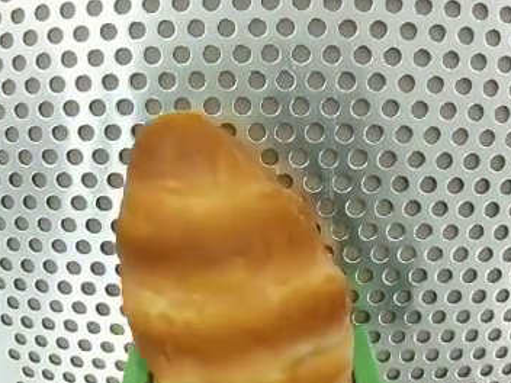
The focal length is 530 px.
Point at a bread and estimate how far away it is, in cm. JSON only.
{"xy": [237, 303], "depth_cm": 10.5}
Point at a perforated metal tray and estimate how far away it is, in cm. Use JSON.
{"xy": [459, 39], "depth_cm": 13.2}
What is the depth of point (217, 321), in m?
0.105
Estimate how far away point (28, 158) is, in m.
0.149
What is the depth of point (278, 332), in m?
0.106
